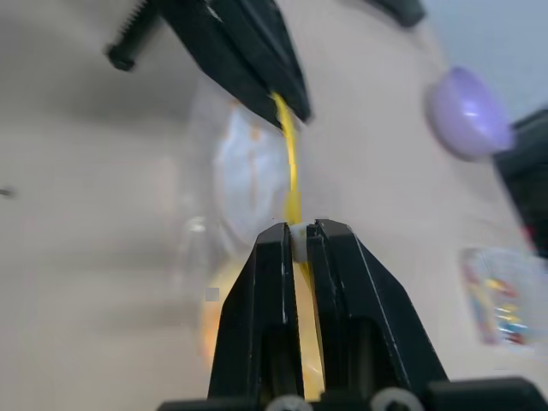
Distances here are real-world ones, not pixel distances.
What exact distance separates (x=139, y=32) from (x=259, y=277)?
128 millimetres

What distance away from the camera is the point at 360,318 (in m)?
0.06

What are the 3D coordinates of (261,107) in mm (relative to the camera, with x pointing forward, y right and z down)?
(122, -3, -35)

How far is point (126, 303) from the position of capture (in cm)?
17.5

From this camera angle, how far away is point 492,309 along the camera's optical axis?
1.186ft

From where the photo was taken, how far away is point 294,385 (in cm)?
6.4

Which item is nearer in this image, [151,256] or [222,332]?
[222,332]

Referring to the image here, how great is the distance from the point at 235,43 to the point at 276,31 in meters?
0.01

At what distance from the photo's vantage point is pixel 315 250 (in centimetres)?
7.9

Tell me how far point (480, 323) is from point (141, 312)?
329 millimetres

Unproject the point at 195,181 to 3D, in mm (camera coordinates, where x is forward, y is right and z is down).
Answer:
(222, -49, -15)

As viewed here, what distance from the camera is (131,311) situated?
0.574 ft

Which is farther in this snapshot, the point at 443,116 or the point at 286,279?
the point at 443,116

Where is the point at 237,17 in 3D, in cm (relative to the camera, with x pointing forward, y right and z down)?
(10.8, -1.1, -6.0)

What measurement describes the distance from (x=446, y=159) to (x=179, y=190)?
1.243 ft

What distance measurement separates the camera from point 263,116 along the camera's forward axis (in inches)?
5.01

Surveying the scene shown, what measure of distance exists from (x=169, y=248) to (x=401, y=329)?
161mm

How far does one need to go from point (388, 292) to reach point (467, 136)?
0.41 metres

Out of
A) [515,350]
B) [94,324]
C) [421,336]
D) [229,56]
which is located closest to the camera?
[421,336]

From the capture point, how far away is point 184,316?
0.19 metres

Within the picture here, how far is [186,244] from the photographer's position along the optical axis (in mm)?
205

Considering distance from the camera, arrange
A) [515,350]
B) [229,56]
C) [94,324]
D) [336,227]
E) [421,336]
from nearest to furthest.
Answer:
[421,336]
[336,227]
[229,56]
[94,324]
[515,350]

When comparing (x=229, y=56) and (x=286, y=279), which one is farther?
(x=229, y=56)
